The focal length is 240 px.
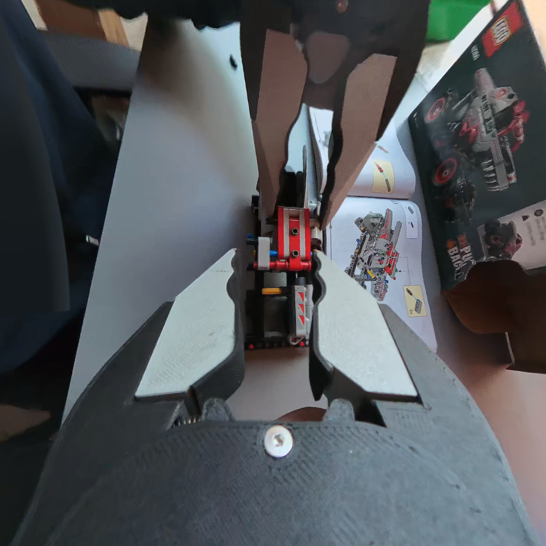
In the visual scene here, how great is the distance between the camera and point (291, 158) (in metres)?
0.297

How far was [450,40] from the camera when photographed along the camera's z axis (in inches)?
16.46

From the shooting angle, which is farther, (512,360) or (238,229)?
(512,360)

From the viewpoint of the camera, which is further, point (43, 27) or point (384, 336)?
point (43, 27)

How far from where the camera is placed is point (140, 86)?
28.0 cm

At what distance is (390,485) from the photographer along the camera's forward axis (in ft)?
0.142

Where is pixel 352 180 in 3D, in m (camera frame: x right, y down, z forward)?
(0.053, -0.062, 0.161)

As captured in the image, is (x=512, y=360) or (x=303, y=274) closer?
(x=303, y=274)

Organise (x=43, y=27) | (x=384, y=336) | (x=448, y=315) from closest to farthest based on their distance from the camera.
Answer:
(x=384, y=336), (x=448, y=315), (x=43, y=27)

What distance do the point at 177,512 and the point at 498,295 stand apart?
399 mm

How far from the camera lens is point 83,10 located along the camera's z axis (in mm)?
775

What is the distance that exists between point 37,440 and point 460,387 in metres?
0.376

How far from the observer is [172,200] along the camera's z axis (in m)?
0.256

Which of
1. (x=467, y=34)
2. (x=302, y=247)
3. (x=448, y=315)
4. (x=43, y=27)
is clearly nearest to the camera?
(x=302, y=247)

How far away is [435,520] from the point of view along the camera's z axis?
3.9 centimetres

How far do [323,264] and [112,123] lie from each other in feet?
2.001

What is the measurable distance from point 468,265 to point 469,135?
0.145 meters

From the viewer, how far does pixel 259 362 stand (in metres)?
0.236

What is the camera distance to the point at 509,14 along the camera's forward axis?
22.7 cm

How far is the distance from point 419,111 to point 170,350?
1.405 ft

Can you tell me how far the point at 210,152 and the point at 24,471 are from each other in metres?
0.375

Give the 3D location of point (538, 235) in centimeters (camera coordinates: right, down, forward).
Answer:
(22.8, -3.3, 20.3)

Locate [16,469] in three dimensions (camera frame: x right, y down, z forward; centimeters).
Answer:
(-25.0, 19.2, 23.8)
